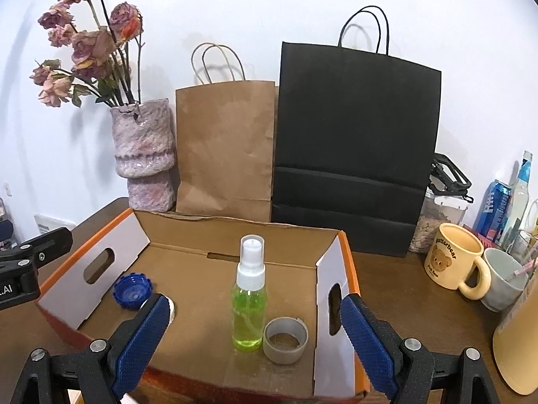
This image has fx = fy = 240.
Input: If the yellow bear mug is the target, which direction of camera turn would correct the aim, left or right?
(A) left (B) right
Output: B
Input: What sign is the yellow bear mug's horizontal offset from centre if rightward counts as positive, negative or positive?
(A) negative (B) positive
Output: B
